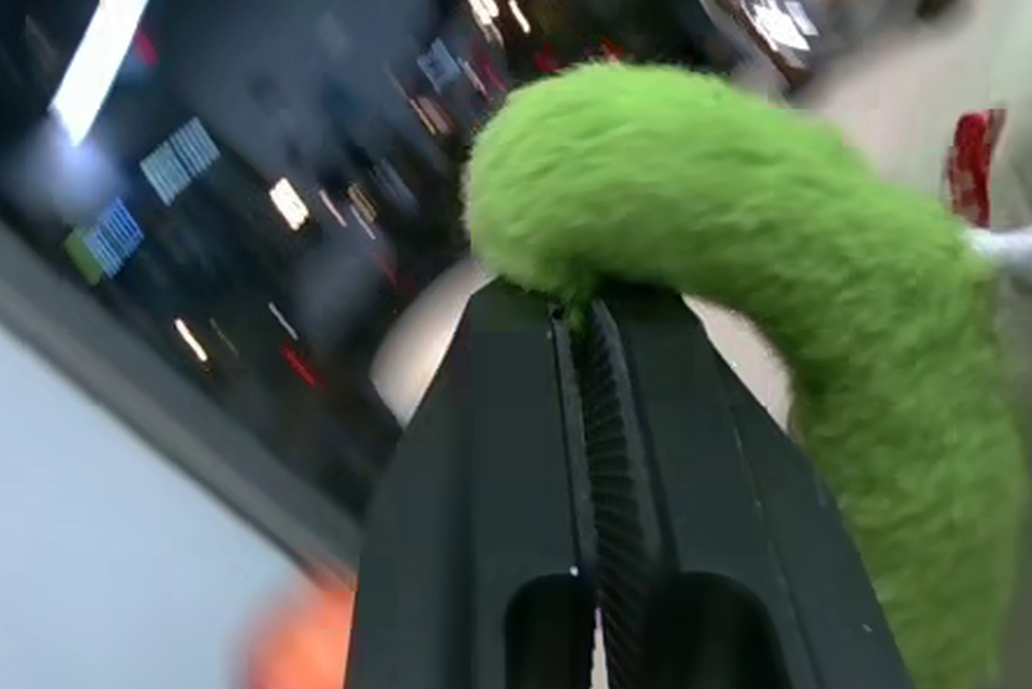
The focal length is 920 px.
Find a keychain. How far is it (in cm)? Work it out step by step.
Pixel: (842, 267)
Edge pixels: (557, 76), (1016, 542)
Span in the image = √((1016 - 557)² + (542 - 76)²) = 654 px
True span ≈ 6.3 cm
Distance from the camera = focal length · true span / span in the image = 920 · 6.3 / 654 = 8.9 cm
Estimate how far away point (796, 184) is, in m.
0.083
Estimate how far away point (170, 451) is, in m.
0.730
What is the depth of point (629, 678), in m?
0.065
